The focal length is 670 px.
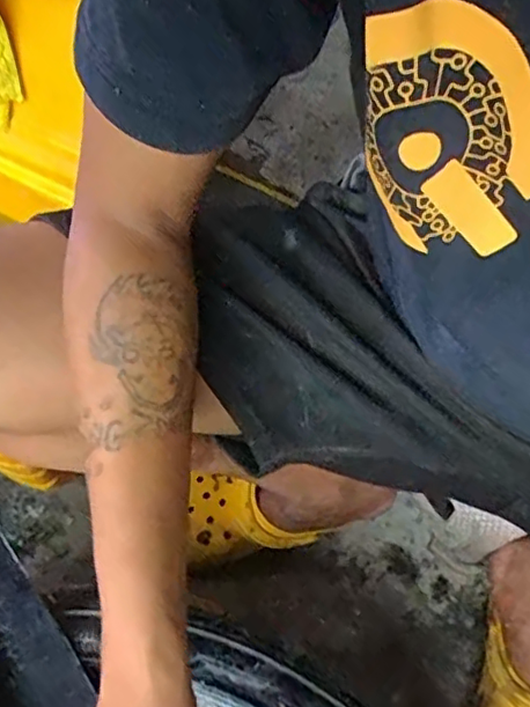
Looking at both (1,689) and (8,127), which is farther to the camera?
(8,127)

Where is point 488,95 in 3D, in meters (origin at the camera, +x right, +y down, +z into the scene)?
(0.084, -0.098, 0.260)

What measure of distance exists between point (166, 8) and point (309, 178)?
26.79 inches

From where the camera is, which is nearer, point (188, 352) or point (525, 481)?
point (188, 352)

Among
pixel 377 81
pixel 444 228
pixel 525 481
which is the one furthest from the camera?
pixel 525 481

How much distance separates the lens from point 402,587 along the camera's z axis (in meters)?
0.709

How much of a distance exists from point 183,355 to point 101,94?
13.7cm

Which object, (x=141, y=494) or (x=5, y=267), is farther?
(x=5, y=267)

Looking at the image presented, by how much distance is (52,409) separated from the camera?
15.82 inches

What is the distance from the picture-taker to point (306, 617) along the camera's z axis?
697 millimetres

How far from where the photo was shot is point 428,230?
0.308 metres

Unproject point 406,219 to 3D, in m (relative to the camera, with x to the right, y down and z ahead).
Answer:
(0.064, -0.061, 0.309)

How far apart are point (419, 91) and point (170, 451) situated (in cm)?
19.8

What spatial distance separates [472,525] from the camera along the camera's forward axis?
24.57 inches

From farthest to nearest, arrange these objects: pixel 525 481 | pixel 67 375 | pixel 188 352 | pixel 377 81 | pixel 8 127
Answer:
1. pixel 8 127
2. pixel 525 481
3. pixel 67 375
4. pixel 188 352
5. pixel 377 81

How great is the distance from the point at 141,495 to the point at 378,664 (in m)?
0.466

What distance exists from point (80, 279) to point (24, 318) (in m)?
0.055

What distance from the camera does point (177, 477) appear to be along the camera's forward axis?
0.333 meters

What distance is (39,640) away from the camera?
431 millimetres

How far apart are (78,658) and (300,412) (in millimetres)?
219

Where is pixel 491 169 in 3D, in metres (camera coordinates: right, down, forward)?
(0.094, -0.077, 0.288)

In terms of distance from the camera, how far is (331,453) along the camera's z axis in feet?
1.481

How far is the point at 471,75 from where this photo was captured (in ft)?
0.845
